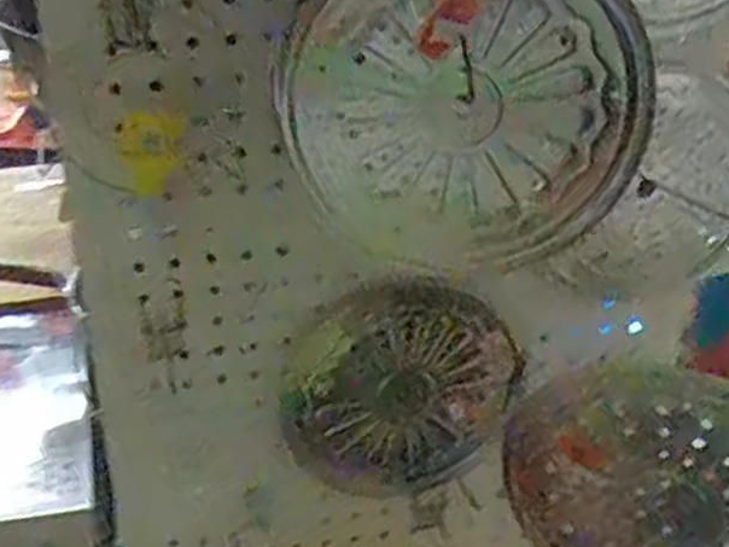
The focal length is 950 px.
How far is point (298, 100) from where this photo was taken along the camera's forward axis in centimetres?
71.5

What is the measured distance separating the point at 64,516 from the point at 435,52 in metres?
0.655

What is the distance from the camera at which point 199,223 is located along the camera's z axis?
2.762ft

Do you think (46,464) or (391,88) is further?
(46,464)

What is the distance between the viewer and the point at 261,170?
849mm

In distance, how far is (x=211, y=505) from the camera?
989mm

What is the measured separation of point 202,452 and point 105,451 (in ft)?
0.315

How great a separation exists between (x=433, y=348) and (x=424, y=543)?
26.3cm

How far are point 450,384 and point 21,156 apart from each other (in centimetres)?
154.9

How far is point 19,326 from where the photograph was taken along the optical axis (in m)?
1.336

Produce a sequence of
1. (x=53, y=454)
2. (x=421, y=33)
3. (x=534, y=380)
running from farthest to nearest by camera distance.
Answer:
(x=53, y=454) > (x=534, y=380) > (x=421, y=33)

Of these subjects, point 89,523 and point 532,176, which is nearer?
point 532,176

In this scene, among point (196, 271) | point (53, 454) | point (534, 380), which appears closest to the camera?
point (196, 271)

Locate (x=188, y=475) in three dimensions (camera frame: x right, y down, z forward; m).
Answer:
(-0.181, 0.208, 0.963)

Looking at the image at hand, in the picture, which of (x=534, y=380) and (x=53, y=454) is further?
(x=53, y=454)

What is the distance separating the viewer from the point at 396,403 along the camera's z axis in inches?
38.69

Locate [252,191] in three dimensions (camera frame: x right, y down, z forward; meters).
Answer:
(-0.101, -0.074, 0.852)

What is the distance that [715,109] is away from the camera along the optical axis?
0.927 metres

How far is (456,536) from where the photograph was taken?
1.091 m

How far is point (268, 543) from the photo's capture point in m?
1.032

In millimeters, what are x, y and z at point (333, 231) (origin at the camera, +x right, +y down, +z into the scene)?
(-28, -37, 840)

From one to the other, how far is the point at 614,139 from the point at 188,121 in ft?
1.101

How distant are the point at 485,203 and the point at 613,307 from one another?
298mm
